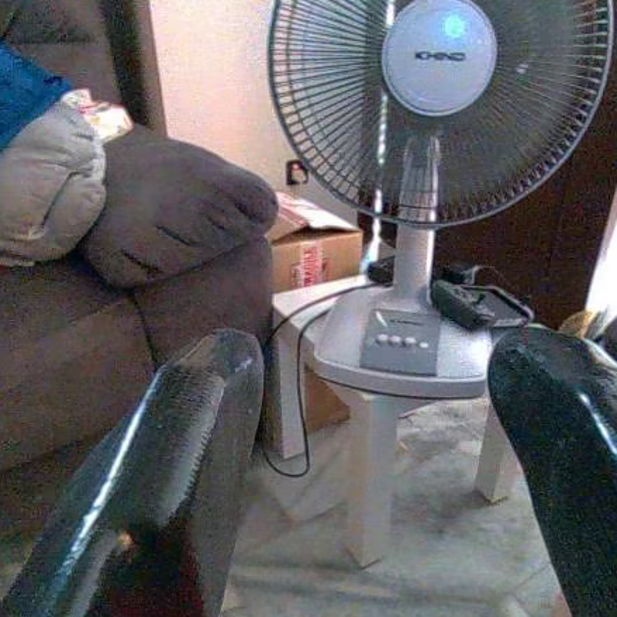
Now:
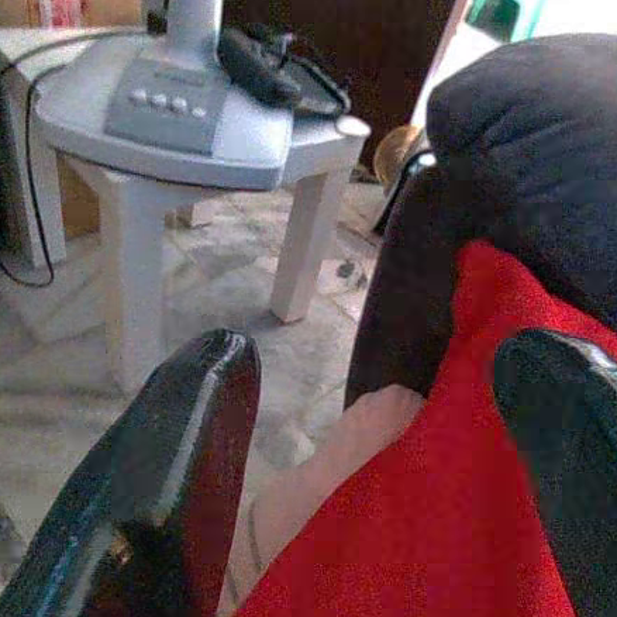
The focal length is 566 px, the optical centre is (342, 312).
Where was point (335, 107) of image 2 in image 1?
[521, 320]
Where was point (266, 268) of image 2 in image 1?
[469, 451]
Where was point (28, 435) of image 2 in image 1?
[291, 602]
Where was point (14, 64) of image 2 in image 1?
[288, 318]
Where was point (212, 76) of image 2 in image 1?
[428, 315]
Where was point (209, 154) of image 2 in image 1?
[434, 375]
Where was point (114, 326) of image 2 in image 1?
[356, 508]
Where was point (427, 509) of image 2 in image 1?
out of view
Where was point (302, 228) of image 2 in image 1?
hidden
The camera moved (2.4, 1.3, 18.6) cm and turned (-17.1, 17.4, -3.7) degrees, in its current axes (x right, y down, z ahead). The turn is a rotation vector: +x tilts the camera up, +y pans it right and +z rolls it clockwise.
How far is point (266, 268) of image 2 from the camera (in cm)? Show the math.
Same point in image 1: (469, 451)
Lens distortion: small
With the camera's turn undone = (469, 451) rotated by (17.1, -17.4, 3.7) degrees = (289, 279)
Disparity in x = 289 - 266 = 23 px
Pixels from centre = 289 - 342 = -53 px
Depth = (focal length · move right - pixels from centre · move ahead) / disparity = (566 · 2.4 - (-53) · 18.6) / 23 = (1358.4 - (-985.8)) / 23 = 2344.2 / 23 = 101.9 cm
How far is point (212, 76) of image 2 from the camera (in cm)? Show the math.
Same point in image 1: (428, 315)
Lens distortion: small
With the camera's turn undone = (428, 315) rotated by (17.1, -17.4, 3.7) degrees = (259, 140)
Disparity in y = 140 - 76 = 64 px
Pixels from centre = 140 - 312 = -172 px
Depth = (focal length · move down - pixels from centre · move ahead) / disparity = (566 · 1.3 - (-172) · 18.6) / 64 = (735.8 - (-3199.2)) / 64 = 3935 / 64 = 61.5 cm
